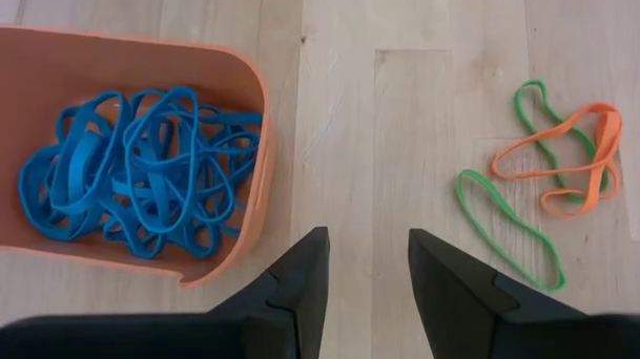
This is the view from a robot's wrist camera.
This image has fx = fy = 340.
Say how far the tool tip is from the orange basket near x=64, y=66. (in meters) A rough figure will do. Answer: 0.19
